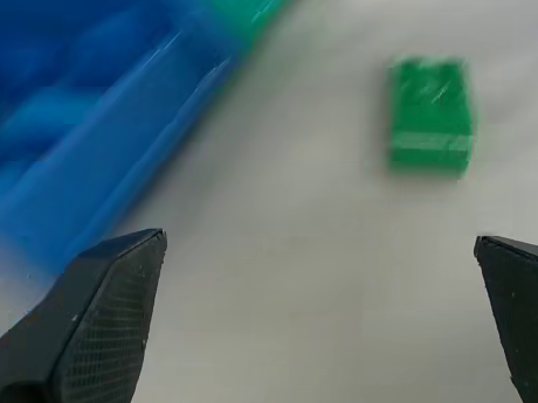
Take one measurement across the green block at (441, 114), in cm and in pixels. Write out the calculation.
Real size: about 3.1 cm
Edge pixels: (393, 113), (471, 116)
Apparent size = sqrt((471 - 393)^2 + (116 - 113)^2) = 78 px
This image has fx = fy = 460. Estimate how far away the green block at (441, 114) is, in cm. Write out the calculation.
Depth = focal length * real size / apparent size = 460 * 3.1 / 78 = 18.3 cm
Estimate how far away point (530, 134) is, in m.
0.19
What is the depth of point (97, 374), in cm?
6.6
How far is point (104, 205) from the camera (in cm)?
16.3
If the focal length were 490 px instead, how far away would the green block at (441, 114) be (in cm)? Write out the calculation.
Depth = focal length * real size / apparent size = 490 * 3.1 / 78 = 19.5 cm
